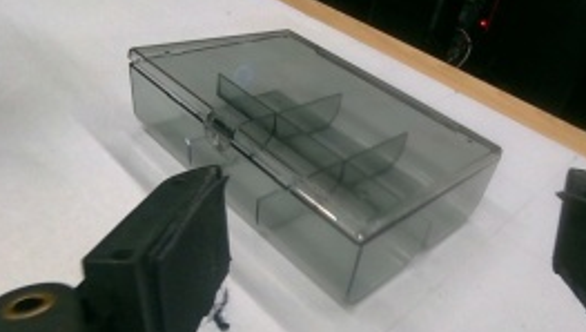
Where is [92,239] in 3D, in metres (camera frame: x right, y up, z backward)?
(-0.092, -0.034, -0.236)

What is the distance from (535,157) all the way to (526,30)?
163.1 cm

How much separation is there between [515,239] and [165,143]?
8.37 inches

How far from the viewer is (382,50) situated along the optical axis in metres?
0.545

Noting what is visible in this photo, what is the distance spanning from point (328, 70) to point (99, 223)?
17.7 cm

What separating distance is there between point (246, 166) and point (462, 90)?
333 mm

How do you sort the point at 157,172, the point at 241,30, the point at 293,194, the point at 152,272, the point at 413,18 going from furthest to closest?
the point at 413,18 > the point at 241,30 > the point at 157,172 > the point at 293,194 > the point at 152,272

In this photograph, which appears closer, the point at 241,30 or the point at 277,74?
the point at 277,74

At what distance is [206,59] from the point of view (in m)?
0.320

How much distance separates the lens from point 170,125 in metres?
0.279

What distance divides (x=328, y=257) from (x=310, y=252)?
0.013m

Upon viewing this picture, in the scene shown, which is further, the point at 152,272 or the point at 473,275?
the point at 473,275

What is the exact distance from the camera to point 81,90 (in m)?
0.345

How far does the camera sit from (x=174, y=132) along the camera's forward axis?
0.910 ft

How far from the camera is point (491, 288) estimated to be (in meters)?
0.237

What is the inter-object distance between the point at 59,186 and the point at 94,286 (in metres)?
0.216

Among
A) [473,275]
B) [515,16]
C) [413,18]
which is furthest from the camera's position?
[515,16]

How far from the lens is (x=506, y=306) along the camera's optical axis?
227 millimetres

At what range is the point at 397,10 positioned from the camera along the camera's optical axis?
5.164 feet

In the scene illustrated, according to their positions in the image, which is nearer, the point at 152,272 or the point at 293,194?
the point at 152,272

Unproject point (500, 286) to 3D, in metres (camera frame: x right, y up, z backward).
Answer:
(0.108, -0.063, -0.238)

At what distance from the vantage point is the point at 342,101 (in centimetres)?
33.8

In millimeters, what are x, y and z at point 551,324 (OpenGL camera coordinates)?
(127, -78, -221)
